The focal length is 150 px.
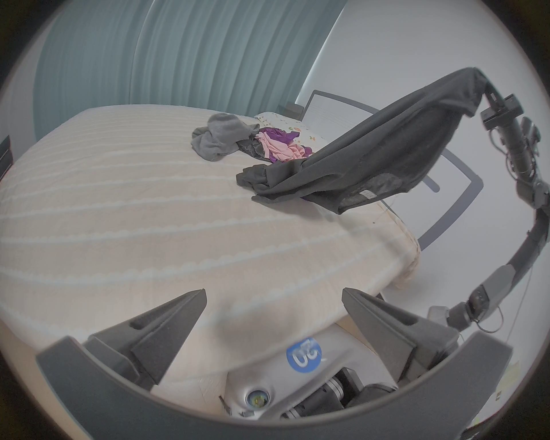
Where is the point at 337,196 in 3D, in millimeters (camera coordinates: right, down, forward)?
(151, -56, 339)

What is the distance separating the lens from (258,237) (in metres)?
0.281

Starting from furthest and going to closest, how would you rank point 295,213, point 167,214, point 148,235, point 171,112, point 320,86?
1. point 320,86
2. point 171,112
3. point 295,213
4. point 167,214
5. point 148,235

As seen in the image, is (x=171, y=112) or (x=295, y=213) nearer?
(x=295, y=213)

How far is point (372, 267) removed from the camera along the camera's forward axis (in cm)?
33.7

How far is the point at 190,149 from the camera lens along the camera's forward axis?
416 mm

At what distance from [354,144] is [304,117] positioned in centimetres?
136.9

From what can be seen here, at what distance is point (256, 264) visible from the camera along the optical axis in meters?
0.240

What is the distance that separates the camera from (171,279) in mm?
171

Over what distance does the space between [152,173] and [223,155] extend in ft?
0.773

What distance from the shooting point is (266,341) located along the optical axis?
167mm

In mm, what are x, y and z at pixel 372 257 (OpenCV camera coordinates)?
(277, 107, 365)

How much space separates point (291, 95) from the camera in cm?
138.9

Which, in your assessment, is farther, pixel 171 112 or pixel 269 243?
pixel 171 112

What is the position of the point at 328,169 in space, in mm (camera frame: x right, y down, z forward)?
(95, -89, 246)

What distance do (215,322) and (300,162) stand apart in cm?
30.3

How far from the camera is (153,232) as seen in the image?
20.3cm

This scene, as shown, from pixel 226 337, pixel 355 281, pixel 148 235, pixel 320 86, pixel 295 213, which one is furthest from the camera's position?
pixel 320 86

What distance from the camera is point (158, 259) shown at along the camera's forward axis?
0.180m

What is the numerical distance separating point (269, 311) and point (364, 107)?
1.204m

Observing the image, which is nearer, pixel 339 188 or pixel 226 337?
pixel 226 337

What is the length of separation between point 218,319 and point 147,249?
0.149m

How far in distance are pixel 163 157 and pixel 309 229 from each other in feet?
1.480
